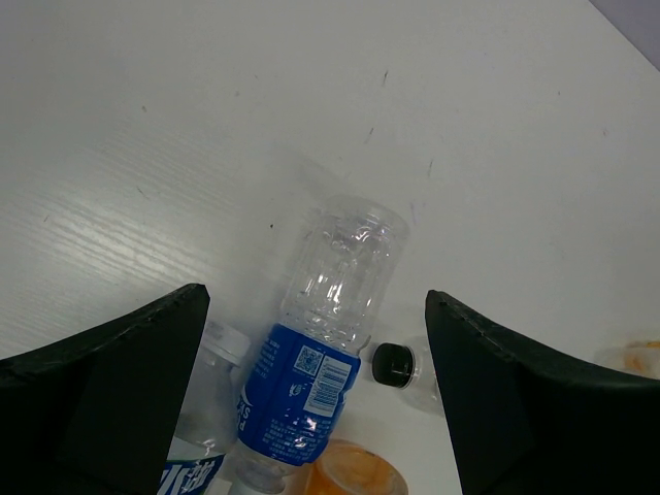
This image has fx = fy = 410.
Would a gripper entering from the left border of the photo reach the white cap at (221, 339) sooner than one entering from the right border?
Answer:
yes
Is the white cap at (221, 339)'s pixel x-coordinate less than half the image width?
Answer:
yes
